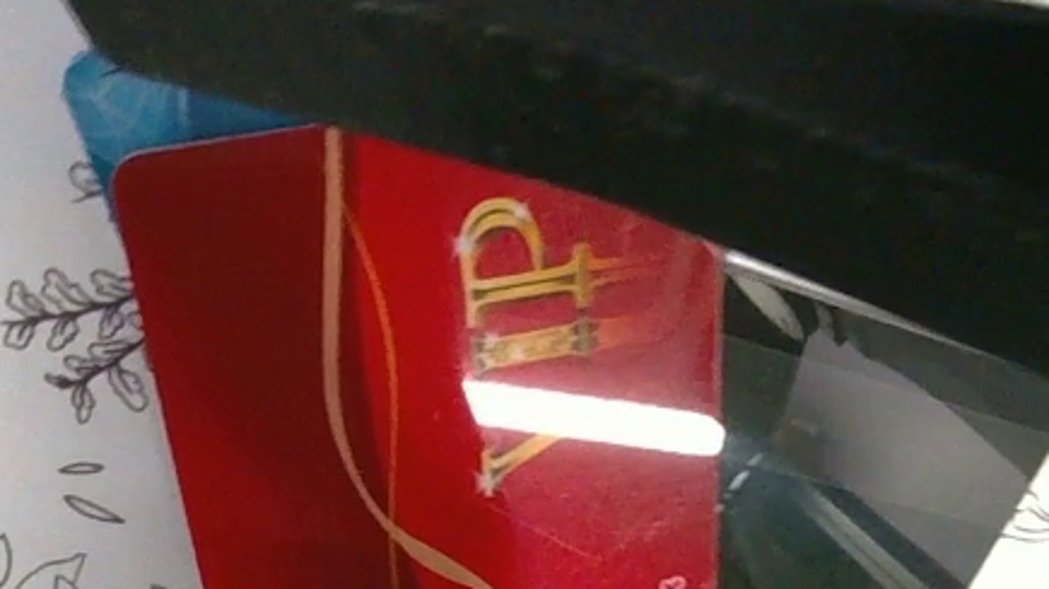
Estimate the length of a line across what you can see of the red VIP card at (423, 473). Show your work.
Real size ≈ 5.3 cm
Opposite edges: (190, 528), (716, 404)
Size in the image = √((716 - 190)² + (528 - 404)²) = 540 px
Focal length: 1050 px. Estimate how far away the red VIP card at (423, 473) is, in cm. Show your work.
Depth = focal length · real size / size in the image = 1050 · 5.3 / 540 = 10.3 cm
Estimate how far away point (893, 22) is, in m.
0.046
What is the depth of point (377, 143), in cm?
8.8
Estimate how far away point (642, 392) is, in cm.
10.3
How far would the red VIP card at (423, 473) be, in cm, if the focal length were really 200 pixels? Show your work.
Depth = focal length · real size / size in the image = 200 · 5.3 / 540 = 2.0 cm
